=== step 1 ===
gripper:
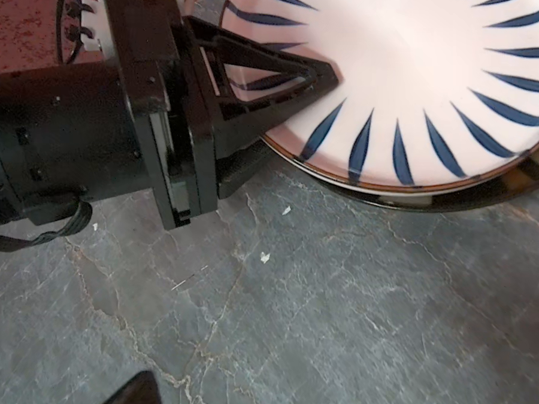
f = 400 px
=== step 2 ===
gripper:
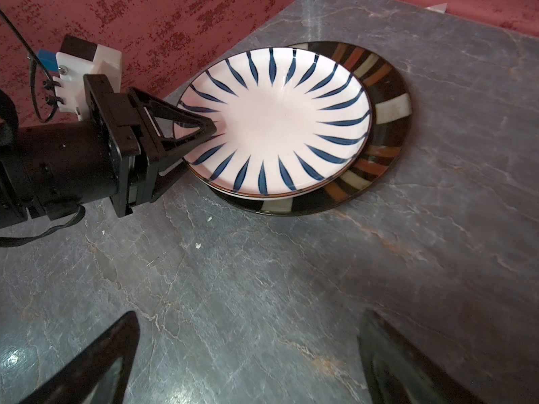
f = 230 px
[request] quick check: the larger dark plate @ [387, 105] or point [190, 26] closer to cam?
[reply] the larger dark plate @ [387, 105]
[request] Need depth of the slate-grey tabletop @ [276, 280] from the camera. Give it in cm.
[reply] 20.2 cm
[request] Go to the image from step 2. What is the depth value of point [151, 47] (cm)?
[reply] 34.5 cm
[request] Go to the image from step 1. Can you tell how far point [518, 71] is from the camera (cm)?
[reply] 19.8 cm
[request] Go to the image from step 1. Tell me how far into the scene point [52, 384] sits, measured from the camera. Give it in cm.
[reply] 27.6 cm
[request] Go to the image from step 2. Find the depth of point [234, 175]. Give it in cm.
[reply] 22.2 cm
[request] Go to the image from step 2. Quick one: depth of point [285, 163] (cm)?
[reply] 22.5 cm
